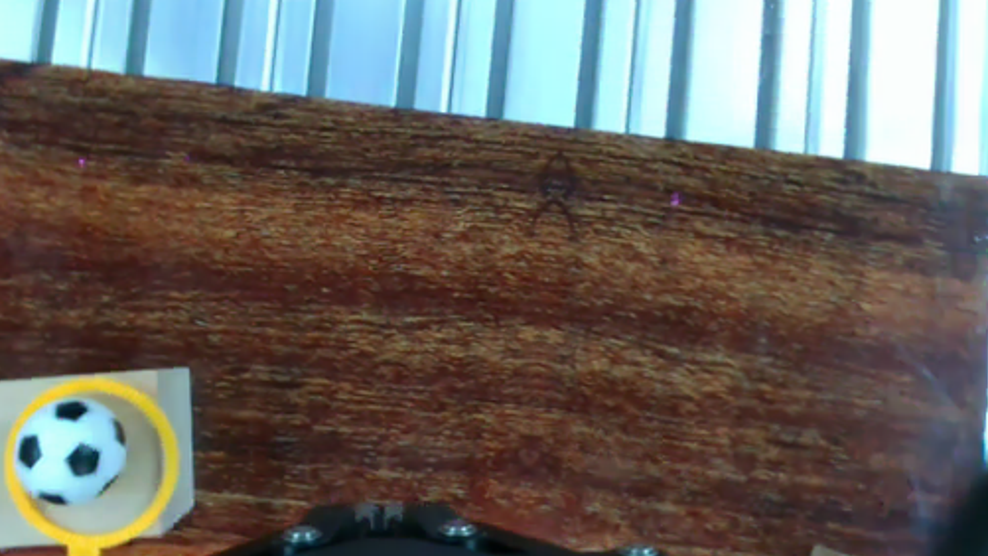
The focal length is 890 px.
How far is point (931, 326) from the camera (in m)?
0.387
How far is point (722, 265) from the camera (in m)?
0.387
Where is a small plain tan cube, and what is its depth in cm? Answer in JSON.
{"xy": [91, 517], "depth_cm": 31.8}
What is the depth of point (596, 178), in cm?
38.8
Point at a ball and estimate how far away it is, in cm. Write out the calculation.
Position in the image: (70, 448)
Opposite edges: (70, 401), (70, 503)
Span in pixels = 503 - 401 = 102 px
Physical span ≈ 3.3 cm
Distance = focal length * physical span / span in pixels = 890 * 3.3 / 102 = 28.8 cm
